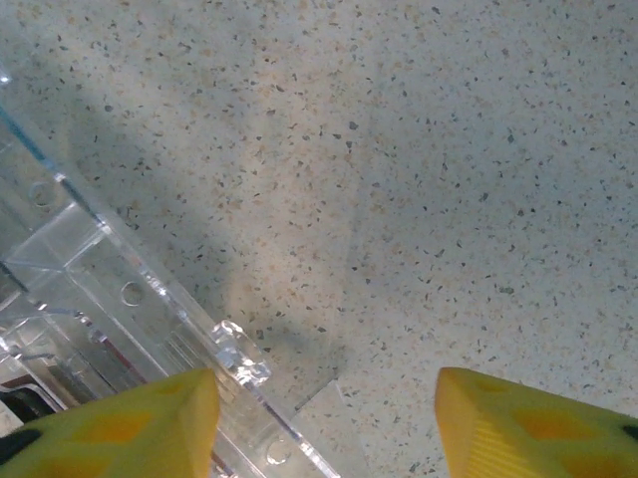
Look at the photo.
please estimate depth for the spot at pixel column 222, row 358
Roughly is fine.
17 centimeters
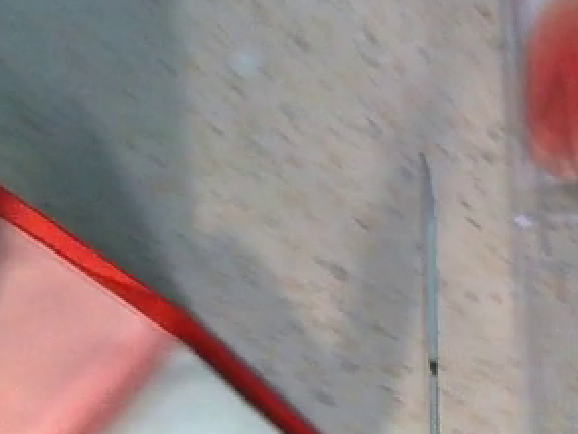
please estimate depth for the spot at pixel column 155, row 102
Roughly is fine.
26 centimeters
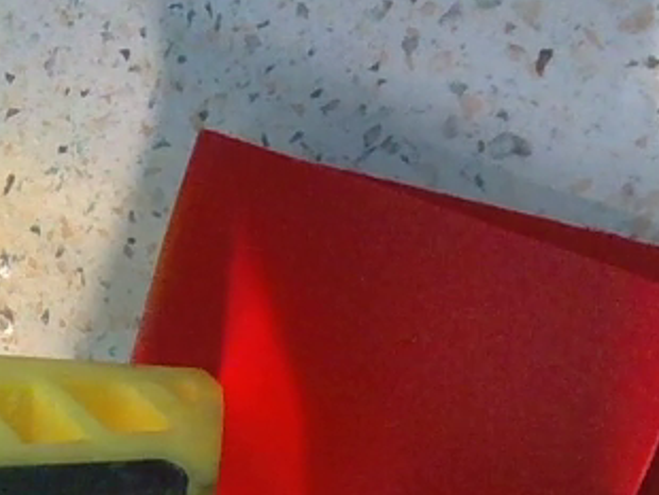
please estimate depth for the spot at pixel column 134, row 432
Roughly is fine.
8 centimeters
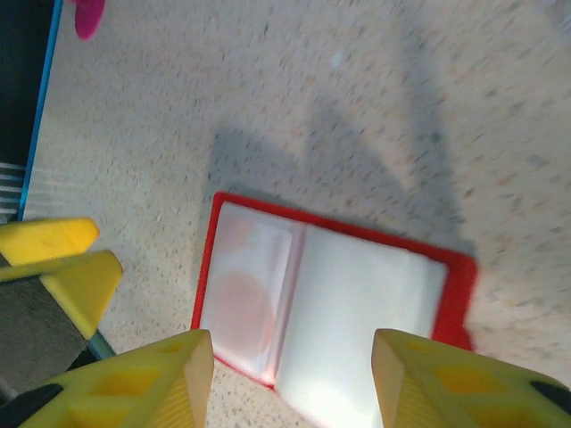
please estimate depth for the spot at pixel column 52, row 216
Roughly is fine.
44 centimeters
